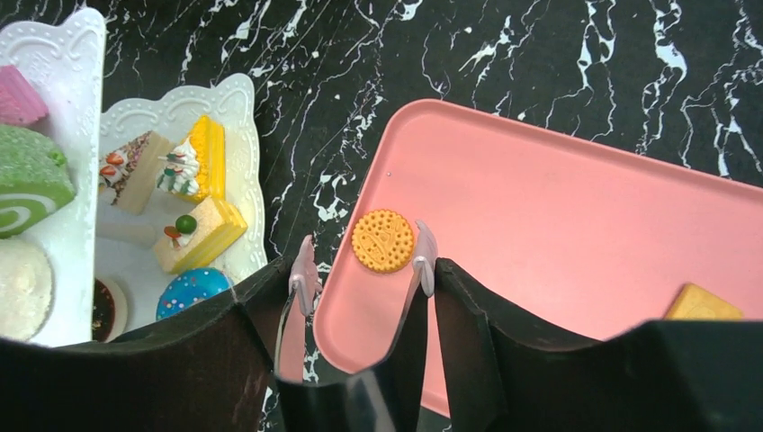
Would pulling the blue doughnut to the left bring it closer to the centre of the photo?
Answer: no
If a divider is placed between the blue doughnut and the round yellow biscuit, on which side of it in the image does the round yellow biscuit end up, left or right?
Answer: right
Would the pink tray located at column 581, row 225 be on the left or right hand side of a person facing the camera head-on?
Answer: left
